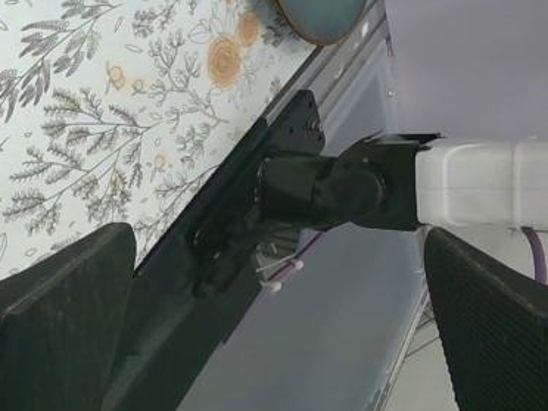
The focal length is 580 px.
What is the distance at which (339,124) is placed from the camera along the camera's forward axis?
612mm

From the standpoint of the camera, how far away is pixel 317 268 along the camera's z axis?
0.62m

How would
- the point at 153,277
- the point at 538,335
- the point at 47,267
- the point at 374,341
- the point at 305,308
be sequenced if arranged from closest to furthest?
1. the point at 538,335
2. the point at 47,267
3. the point at 153,277
4. the point at 305,308
5. the point at 374,341

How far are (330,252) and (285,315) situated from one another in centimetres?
10.2

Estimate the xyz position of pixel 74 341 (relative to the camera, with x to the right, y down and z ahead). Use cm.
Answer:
(-3.7, 2.5, 11.0)

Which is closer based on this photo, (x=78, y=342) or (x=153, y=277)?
(x=78, y=342)

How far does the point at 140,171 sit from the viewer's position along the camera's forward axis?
0.38 m

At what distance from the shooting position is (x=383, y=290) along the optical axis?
2.671 feet

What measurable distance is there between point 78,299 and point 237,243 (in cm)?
35.6

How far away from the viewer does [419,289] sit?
0.96m

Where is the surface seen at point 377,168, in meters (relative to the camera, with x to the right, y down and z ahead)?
(0.074, -0.027, 0.413)

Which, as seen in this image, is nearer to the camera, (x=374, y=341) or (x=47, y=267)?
(x=47, y=267)

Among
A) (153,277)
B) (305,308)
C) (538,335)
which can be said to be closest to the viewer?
(538,335)

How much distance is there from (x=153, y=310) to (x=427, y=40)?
45.3 cm

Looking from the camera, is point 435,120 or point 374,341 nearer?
point 435,120

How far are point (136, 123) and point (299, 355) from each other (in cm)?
35.0

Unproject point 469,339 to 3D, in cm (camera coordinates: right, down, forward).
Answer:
(3.8, 2.6, 11.4)

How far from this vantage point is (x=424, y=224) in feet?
1.33

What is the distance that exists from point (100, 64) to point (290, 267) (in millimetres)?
293

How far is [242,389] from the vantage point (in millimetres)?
531

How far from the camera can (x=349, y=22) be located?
0.56m

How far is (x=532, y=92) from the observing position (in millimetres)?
643

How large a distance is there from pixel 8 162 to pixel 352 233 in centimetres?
45.9
